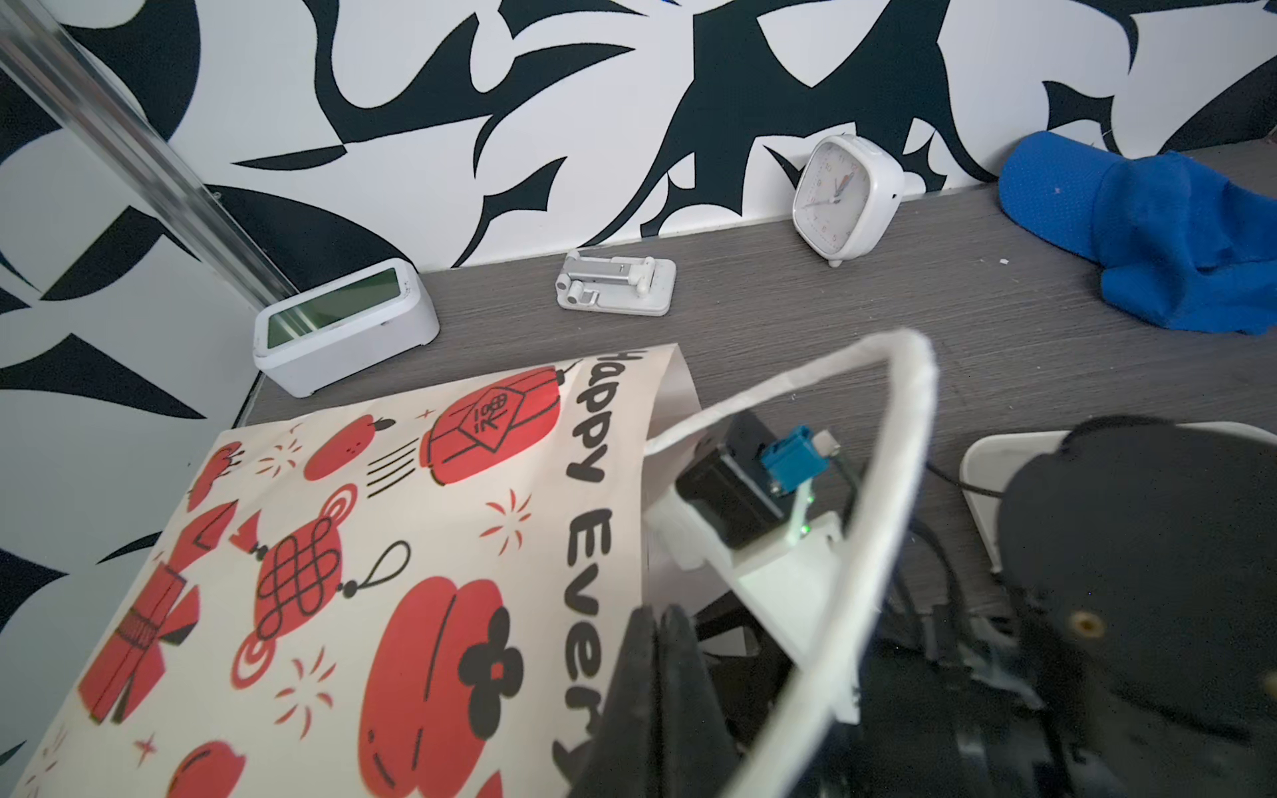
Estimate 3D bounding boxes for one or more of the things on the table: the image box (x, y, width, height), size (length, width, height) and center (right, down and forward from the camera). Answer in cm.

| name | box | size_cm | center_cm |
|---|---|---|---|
| white plastic holder | [555, 250, 121, 66] | [11.1, 5.4, 2.9] | [-2.3, -10.1, 42.6] |

